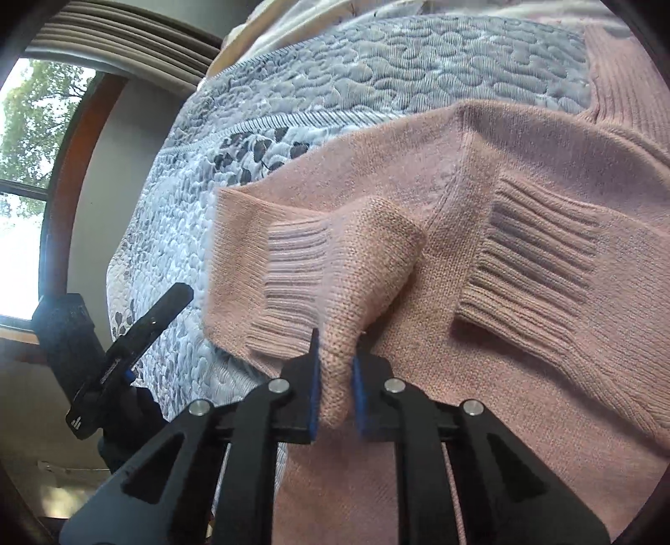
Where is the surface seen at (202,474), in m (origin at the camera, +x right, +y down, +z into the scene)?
(-0.036, 0.054, 0.047)

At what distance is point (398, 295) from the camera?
0.14 metres

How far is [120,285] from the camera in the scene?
0.45 meters

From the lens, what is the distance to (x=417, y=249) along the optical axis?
0.13 metres

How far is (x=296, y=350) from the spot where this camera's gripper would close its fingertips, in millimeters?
39

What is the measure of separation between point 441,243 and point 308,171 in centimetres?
12.6

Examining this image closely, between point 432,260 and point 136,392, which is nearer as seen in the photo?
point 432,260

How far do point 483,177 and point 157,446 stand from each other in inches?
7.58

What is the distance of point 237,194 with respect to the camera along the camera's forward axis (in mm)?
203

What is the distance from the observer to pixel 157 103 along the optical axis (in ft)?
2.34

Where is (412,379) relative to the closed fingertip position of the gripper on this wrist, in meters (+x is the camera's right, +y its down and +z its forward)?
(0.041, 0.021, 0.003)

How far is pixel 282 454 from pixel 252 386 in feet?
0.21

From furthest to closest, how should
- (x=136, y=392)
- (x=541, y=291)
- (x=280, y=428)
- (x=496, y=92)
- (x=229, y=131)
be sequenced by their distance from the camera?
(x=229, y=131)
(x=136, y=392)
(x=496, y=92)
(x=541, y=291)
(x=280, y=428)

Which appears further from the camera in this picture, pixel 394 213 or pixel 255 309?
pixel 255 309

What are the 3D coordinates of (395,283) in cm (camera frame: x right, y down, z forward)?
(3.0, 0.4, 12.9)

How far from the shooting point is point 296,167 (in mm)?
212

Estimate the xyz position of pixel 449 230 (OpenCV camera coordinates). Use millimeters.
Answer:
(65, -26, 137)

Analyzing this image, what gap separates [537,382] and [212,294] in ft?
0.78

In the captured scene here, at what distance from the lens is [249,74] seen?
30.8 centimetres

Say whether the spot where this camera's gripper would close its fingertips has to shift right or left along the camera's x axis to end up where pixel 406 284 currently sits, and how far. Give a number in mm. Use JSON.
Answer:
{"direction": "right", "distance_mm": 39}

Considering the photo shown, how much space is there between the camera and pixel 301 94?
0.23 meters

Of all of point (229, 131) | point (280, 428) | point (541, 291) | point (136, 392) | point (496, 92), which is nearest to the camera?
point (280, 428)

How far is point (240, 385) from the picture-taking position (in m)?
0.20

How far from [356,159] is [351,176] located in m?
0.01

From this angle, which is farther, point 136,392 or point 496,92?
point 136,392

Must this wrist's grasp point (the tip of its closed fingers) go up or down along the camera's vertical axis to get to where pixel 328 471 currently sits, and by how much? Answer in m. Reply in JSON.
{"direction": "down", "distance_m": 0.100}
